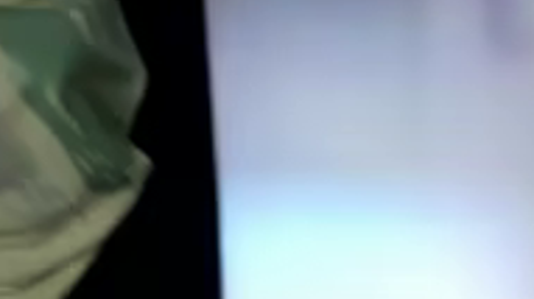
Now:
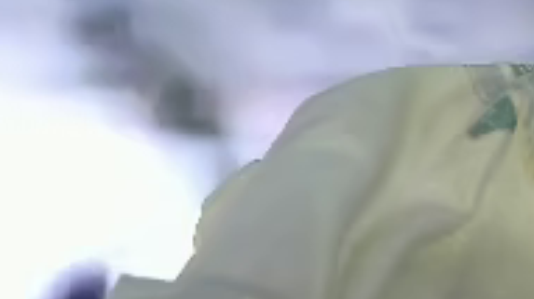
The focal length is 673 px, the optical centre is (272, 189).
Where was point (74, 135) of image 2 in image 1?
out of view
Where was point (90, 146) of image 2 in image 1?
out of view
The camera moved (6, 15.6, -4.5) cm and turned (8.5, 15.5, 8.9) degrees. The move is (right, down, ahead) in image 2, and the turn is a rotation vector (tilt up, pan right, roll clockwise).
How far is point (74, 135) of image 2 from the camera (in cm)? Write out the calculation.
In image 1: out of view, so can't triangulate
Estimated depth ≈ 34.8 cm
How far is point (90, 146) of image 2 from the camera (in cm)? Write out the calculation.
In image 1: out of view, so can't triangulate
Estimated depth ≈ 35.0 cm
